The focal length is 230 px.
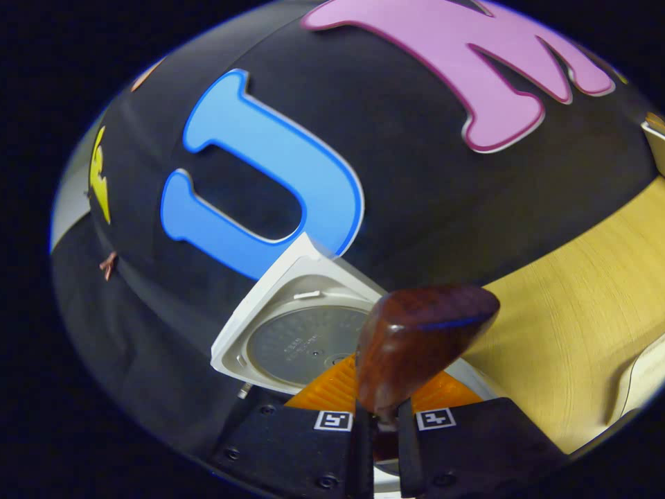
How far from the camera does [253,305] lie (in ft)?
0.596

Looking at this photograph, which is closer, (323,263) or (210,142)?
(323,263)

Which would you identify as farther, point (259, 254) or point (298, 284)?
point (259, 254)

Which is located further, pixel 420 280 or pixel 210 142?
pixel 420 280

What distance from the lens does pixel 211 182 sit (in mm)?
248

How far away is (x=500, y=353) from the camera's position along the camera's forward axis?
28.5cm

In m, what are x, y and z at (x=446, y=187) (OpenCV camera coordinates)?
(0.130, -0.084, 0.227)

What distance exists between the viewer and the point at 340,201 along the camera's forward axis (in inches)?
10.06

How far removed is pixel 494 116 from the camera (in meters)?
0.139

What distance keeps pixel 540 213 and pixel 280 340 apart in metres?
0.405

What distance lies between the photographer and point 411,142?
0.194 meters

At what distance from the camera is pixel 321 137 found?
204mm

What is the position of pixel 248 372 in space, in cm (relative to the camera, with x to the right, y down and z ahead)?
(-11.5, 17.1, 22.7)

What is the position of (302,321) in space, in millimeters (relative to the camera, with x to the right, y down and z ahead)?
(-31, 77, 203)

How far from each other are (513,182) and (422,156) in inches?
5.13

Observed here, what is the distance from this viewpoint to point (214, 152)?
0.702 feet

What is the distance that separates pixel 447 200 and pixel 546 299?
0.321 metres

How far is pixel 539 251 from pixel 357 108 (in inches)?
16.47

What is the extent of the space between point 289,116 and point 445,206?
21.8cm

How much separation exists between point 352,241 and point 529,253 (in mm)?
339

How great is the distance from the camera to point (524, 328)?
10.95 inches
